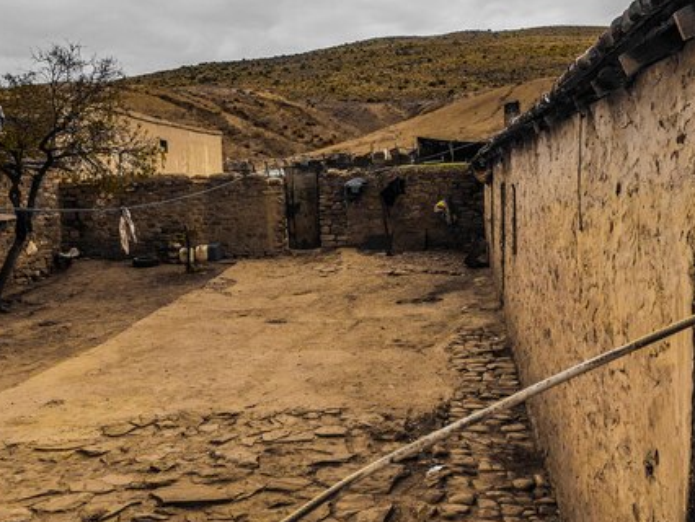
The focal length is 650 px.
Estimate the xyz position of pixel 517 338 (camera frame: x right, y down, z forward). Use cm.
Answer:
(213, 97, 811)

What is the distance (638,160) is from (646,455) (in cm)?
142

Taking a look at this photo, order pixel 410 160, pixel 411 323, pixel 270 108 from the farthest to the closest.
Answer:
pixel 270 108 → pixel 410 160 → pixel 411 323

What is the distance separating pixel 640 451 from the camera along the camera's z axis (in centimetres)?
303

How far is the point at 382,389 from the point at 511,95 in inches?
881

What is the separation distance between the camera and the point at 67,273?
57.0 ft

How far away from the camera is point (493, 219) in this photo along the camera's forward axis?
1268 centimetres

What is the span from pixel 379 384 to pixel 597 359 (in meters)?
6.32

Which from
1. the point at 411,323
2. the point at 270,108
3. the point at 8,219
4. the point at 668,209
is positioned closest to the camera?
the point at 668,209

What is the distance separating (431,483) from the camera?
18.0 feet

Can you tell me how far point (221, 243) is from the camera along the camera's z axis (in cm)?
1802

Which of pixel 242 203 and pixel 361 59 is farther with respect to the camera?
pixel 361 59

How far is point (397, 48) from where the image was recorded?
217 ft

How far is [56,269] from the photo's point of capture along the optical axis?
17687 mm

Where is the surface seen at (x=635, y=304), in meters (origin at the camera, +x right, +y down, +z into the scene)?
(1.41, 0.21, 3.18)

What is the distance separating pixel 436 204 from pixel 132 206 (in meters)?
8.04

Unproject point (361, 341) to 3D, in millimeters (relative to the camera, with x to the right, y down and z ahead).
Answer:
(218, 1258, 10106)

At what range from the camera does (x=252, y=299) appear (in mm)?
13730

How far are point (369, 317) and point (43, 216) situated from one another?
413 inches

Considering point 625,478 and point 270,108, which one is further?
point 270,108

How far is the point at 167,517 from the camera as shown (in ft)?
16.8

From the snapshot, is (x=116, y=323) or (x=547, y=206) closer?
(x=547, y=206)

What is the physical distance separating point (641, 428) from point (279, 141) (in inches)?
1510
